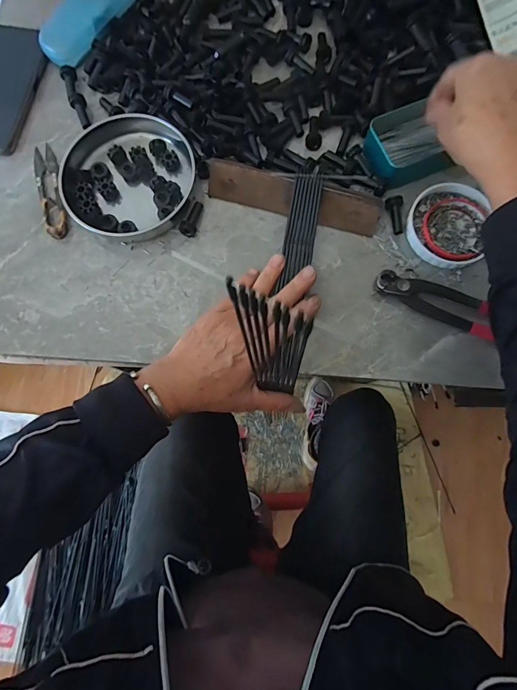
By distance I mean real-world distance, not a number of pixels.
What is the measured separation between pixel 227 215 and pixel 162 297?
11.6 centimetres

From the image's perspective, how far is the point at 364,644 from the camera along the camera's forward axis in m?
0.22

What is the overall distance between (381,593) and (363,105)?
23.32 inches

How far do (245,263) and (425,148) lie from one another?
23.8cm

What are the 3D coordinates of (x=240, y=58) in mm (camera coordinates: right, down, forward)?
(-21, -338, 446)

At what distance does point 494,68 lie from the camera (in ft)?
0.99

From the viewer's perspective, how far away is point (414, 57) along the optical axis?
0.43 m

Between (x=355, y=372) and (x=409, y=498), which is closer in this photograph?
(x=355, y=372)

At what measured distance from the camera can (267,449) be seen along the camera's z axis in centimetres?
113.7

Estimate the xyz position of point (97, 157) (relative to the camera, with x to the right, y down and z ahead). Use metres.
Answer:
(-0.182, -0.213, 0.428)

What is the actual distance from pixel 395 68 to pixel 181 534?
63.9 cm

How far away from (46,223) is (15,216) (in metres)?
0.04

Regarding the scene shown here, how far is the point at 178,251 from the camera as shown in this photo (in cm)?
40.6

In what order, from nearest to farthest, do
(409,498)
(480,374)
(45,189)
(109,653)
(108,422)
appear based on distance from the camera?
(109,653) < (108,422) < (480,374) < (45,189) < (409,498)

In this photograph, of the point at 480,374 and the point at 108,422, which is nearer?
the point at 108,422

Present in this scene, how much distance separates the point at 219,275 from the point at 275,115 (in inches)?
8.02

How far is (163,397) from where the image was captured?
1.072 ft

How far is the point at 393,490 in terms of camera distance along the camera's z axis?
0.57 metres

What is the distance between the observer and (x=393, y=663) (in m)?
0.20

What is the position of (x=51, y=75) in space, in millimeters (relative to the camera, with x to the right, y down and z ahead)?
(-253, -329, 461)

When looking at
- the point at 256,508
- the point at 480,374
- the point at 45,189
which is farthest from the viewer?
the point at 256,508

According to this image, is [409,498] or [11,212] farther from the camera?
[409,498]

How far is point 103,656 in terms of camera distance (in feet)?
0.73
